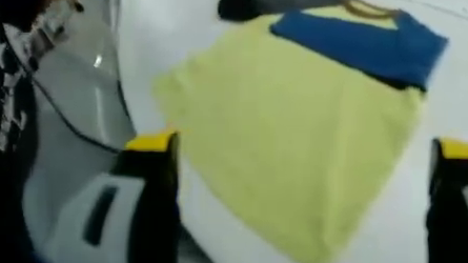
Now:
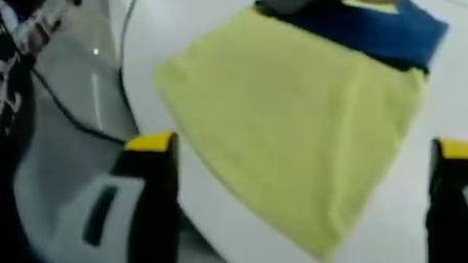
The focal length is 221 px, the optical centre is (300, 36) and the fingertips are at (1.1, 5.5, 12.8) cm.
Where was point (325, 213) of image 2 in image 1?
[318, 229]
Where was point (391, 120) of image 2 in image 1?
[387, 139]
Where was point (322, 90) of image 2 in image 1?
[317, 108]
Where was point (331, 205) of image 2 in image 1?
[325, 222]
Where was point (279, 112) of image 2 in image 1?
[274, 129]
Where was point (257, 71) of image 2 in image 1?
[254, 87]
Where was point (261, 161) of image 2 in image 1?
[256, 178]
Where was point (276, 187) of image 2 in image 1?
[270, 203]
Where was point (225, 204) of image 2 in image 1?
[221, 217]
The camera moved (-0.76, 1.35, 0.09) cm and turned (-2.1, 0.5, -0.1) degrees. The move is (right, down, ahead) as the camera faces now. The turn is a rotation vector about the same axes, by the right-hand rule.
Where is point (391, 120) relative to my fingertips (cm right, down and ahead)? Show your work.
In image 1: (387, 139)
Lens distortion: too large to triangulate
Depth ≈ 21.7 cm
Right of the camera ≈ 10.1 cm
Down from the camera ≈ 9.3 cm
From the fingertips = (right, down, depth) - fingertips = (10.1, 9.3, 21.7) - (1.1, 5.5, 12.8) = (9.0, 3.8, 8.9) cm
Would the fingertips close on that exact spot? no
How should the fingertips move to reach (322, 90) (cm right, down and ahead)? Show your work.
In image 1: (317, 108)
Lens distortion: too large to triangulate
Depth ≈ 26.6 cm
Right of the camera ≈ 2.7 cm
Down from the camera ≈ 6.7 cm
From the fingertips = (right, down, depth) - fingertips = (2.7, 6.7, 26.6) - (1.1, 5.5, 12.8) = (1.6, 1.2, 13.8) cm
Would the fingertips close on that exact spot? no
